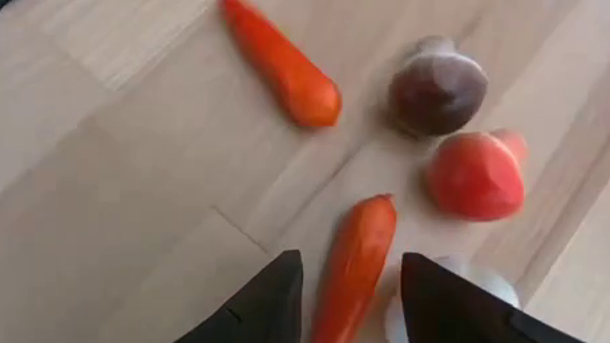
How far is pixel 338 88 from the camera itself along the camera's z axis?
142 millimetres

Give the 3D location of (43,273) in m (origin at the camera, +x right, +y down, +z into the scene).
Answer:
(-0.072, 0.028, 0.118)

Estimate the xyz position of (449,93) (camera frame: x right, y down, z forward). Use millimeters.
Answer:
(41, -22, 121)

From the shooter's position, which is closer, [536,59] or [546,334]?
[546,334]

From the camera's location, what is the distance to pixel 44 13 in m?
0.14

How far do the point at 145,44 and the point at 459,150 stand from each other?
10.1 cm

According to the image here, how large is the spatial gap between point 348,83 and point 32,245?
106 millimetres

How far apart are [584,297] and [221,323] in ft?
0.40

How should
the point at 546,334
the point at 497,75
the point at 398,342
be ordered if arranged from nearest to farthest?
the point at 546,334 → the point at 398,342 → the point at 497,75

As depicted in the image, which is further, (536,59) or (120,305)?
(536,59)

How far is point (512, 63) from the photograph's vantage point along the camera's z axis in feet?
0.50

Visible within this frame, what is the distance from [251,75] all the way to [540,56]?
0.337ft

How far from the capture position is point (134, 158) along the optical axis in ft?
0.42

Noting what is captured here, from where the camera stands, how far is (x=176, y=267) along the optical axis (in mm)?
122

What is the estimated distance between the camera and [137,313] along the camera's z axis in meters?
0.12

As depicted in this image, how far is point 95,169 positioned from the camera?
0.417 feet

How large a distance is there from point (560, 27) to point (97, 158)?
16.5 centimetres

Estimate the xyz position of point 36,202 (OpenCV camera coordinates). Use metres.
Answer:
(-0.076, 0.009, 0.123)

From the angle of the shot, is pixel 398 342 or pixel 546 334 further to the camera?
pixel 398 342

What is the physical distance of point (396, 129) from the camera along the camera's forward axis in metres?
0.14

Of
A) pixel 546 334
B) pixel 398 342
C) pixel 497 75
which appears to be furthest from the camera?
pixel 497 75

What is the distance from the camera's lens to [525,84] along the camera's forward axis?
0.495 feet

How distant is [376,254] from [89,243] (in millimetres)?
81
